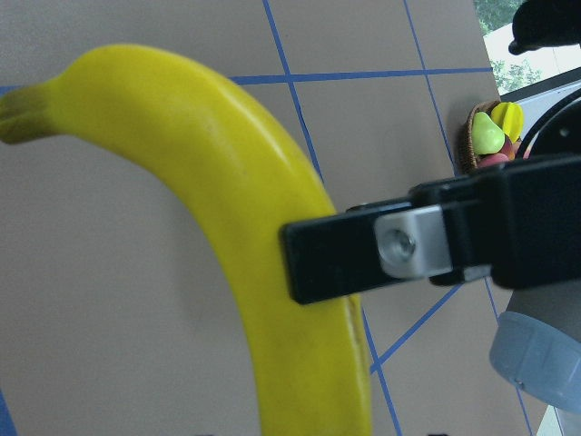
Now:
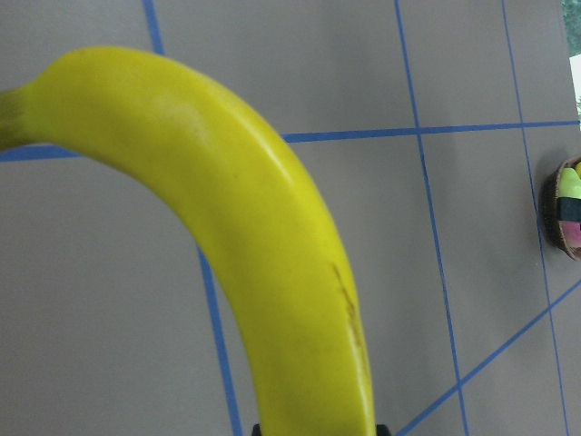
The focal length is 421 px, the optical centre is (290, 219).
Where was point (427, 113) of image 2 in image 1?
[298, 61]
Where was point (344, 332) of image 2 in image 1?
moved
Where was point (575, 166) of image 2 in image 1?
[489, 112]
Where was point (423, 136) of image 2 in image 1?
[296, 84]
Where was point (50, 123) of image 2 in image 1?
moved
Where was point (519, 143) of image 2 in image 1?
[423, 90]
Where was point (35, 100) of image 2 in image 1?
moved
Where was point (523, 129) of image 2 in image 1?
[426, 76]
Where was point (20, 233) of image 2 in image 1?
out of view
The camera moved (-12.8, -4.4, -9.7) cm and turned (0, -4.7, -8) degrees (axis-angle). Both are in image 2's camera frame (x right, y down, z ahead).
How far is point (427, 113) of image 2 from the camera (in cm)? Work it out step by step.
Match in image 1: (298, 61)
Lens distortion: small
Without the rotation = (298, 61) rotated by (0, 4.7, 8) degrees = (355, 65)
Parallax in x = 355 − 427 = -72 px
Pixels from centre = 355 − 290 = 65 px
Depth = (focal length × move right − pixels from centre × move ahead) / parallax = (421 × (-12.8) − 65 × (-9.7)) / (-72) = (-5388.8 − (-630.5)) / (-72) = -4758.3 / (-72) = 66.1 cm
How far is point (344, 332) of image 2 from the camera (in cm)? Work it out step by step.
Match in image 1: it moved, so can't triangulate
Estimated depth ≈ 10.8 cm
